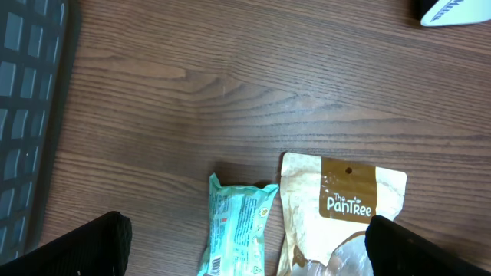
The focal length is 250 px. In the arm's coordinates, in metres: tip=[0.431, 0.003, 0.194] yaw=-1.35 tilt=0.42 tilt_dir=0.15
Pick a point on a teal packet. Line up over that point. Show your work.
Teal packet: pixel (239, 203)
Going straight down, the gripper lands at: (239, 160)
Gap right in the image ≈ 0.000 m
Gap up in the image ≈ -0.042 m
Image right, in the arm's axes = (cos(yaw), sin(yaw)) = (cos(-1.35), sin(-1.35)) = (0.219, -0.976)
Image up, in the arm's axes = (-sin(yaw), cos(yaw)) = (0.976, 0.219)
Move = gap right · image right + gap up · image up = 0.000 · (0.219, -0.976) + (-0.042) · (0.976, 0.219) = (-0.041, -0.009) m
New position = tip + move = (0.431, 0.003) + (-0.041, -0.009) = (0.390, -0.006) m
Length of the move = √((-0.041)² + (-0.009)²) = 0.042 m
Lined up already (within 0.02 m)? 0.042 ≥ 0.02, so no
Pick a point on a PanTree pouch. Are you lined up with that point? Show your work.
PanTree pouch: pixel (336, 192)
Going straight down, the gripper lands at: (239, 160)
Gap right in the image ≈ 0.107 m
Gap up in the image ≈ -0.031 m
Image right, in the arm's axes = (cos(yaw), sin(yaw)) = (cos(-1.35), sin(-1.35)) = (0.219, -0.976)
Image up, in the arm's axes = (-sin(yaw), cos(yaw)) = (0.976, 0.219)
Move = gap right · image right + gap up · image up = 0.107 · (0.219, -0.976) + (-0.031) · (0.976, 0.219) = (-0.007, -0.111) m
New position = tip + move = (0.431, 0.003) + (-0.007, -0.111) = (0.424, -0.108) m
Length of the move = √((-0.007)² + (-0.111)²) = 0.111 m
Lined up (within 0.02 m)? 0.111 ≥ 0.02, so no
